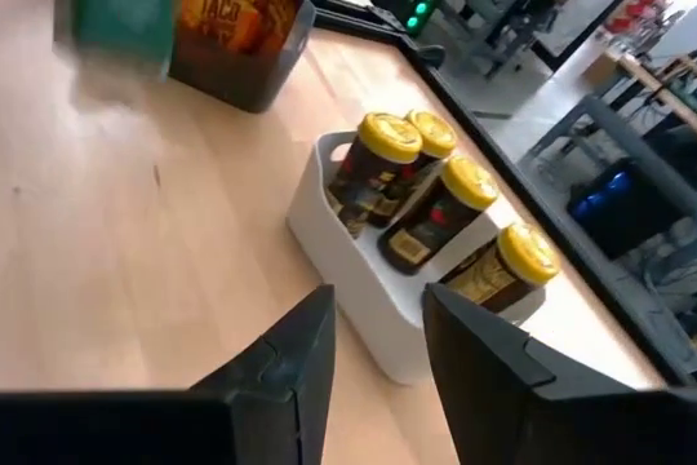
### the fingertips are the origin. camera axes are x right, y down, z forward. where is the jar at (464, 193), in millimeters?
(78, -47, 205)

